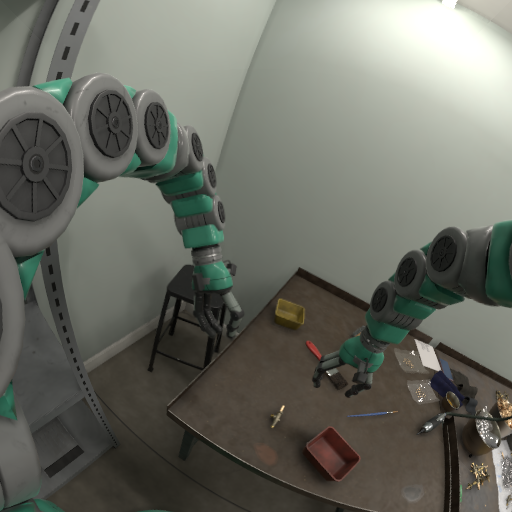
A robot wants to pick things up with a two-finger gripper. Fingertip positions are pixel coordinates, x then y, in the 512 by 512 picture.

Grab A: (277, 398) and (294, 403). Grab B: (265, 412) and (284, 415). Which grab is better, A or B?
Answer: B

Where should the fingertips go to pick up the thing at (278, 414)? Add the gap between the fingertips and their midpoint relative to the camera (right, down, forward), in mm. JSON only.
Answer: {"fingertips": [[266, 413], [282, 420]], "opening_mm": 48, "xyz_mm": [48, 419, 522]}

